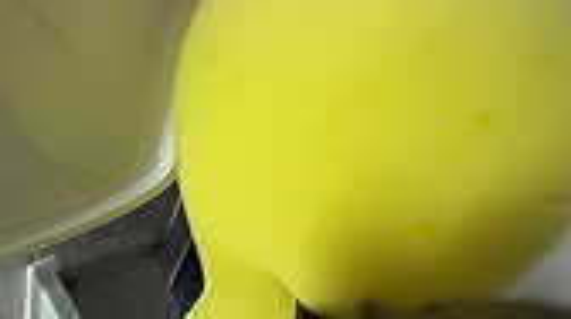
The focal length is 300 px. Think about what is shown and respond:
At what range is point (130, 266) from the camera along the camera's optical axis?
0.777 metres

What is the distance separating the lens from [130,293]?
75.5 cm

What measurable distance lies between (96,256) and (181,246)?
31.6 cm

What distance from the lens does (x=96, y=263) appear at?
0.675m

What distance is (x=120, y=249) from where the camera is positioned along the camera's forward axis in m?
0.710

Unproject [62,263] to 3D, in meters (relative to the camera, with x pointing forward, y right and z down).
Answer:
(0.619, -0.451, 0.212)

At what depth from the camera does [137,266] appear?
31.34 inches

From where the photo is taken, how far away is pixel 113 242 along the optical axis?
70.7 centimetres

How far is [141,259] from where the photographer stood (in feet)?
2.591

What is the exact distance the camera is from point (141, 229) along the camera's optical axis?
76.2 centimetres

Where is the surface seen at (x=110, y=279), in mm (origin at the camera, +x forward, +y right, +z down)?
(748, -423, 299)

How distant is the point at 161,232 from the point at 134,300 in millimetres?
180

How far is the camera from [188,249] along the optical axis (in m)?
0.998

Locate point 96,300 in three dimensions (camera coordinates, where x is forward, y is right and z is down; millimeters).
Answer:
(709, -435, 333)
